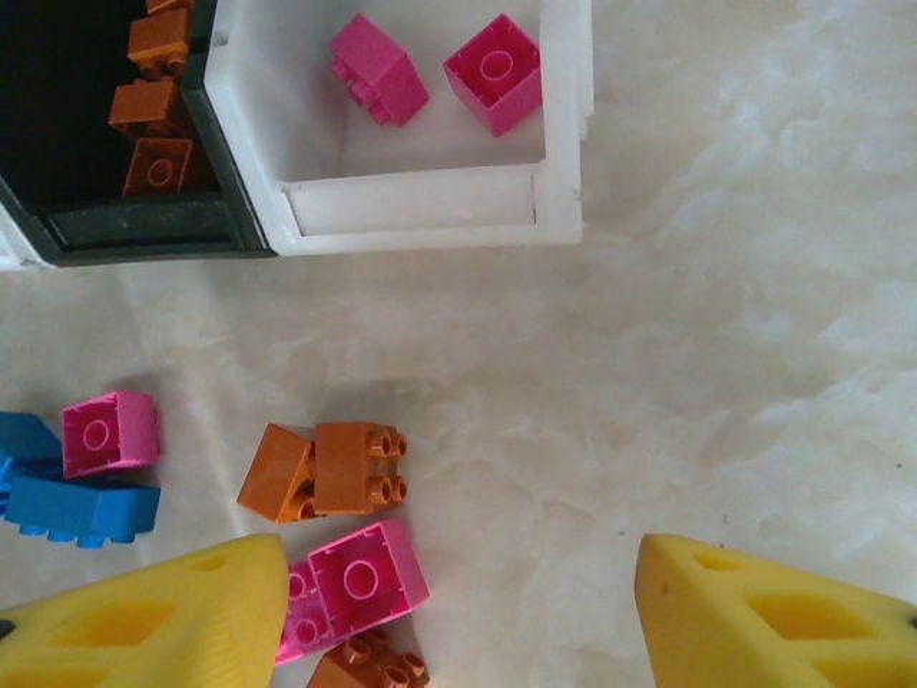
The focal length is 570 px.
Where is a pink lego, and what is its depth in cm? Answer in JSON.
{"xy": [366, 575], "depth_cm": 19.7}
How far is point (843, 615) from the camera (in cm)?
6.6
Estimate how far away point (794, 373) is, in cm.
19.2
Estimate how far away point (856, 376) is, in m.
0.19
